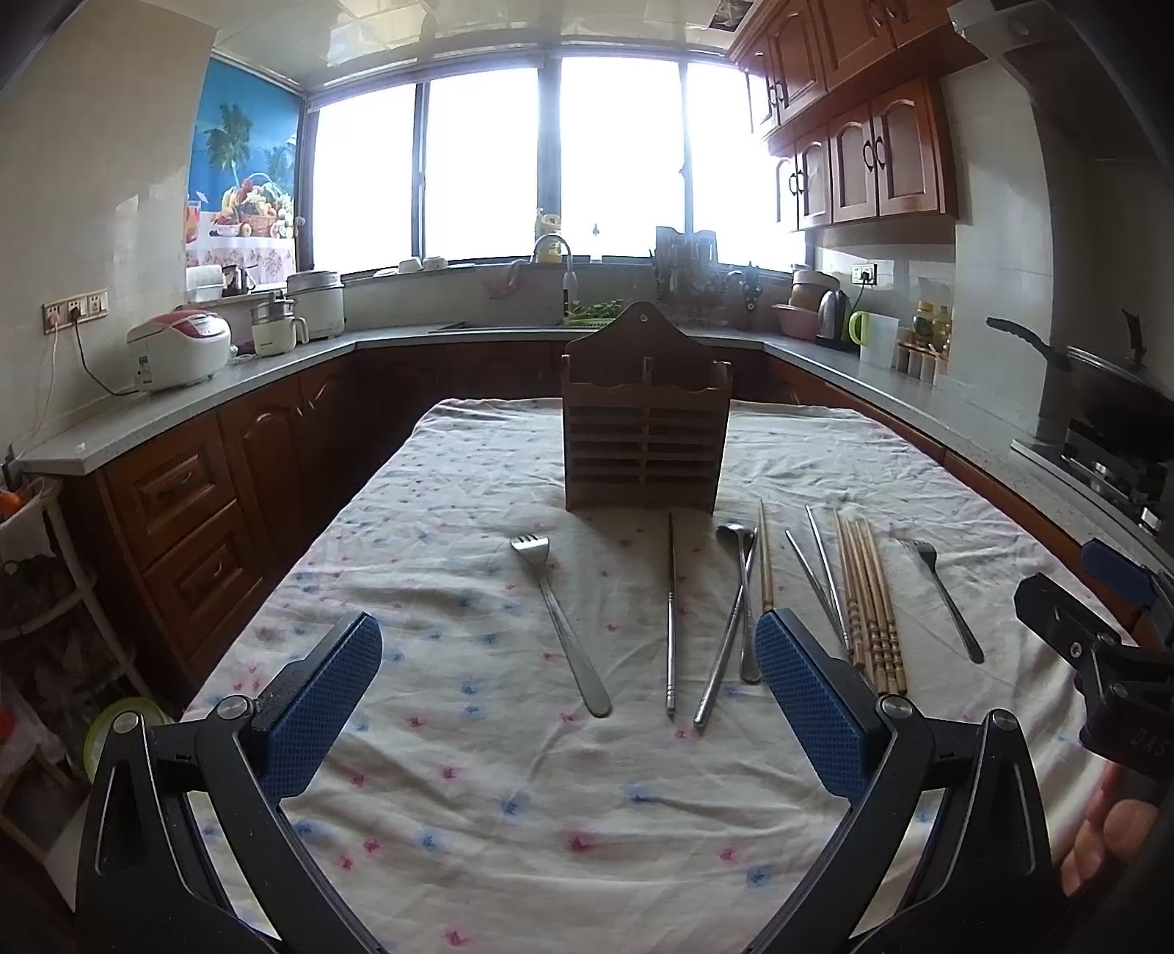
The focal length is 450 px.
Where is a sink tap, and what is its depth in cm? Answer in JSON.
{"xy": [570, 280], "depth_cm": 171.1}
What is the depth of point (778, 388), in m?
1.251
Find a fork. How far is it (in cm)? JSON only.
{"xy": [562, 624], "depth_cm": 27.3}
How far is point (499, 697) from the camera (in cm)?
21.8
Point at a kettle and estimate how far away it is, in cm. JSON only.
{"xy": [833, 316], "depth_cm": 134.5}
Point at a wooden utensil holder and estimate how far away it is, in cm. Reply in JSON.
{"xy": [646, 434], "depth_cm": 38.2}
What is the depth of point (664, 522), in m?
0.389
